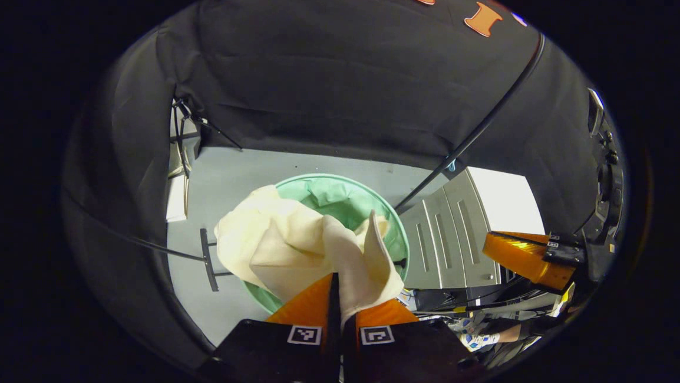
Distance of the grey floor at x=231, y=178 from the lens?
0.835 m.
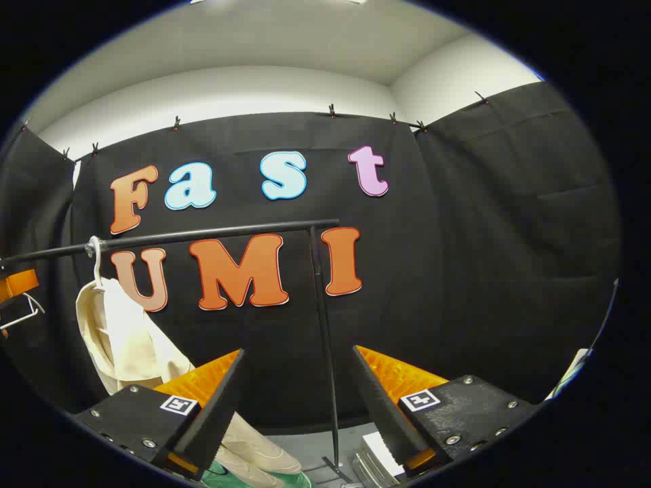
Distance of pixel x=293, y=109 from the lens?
1.053 m.
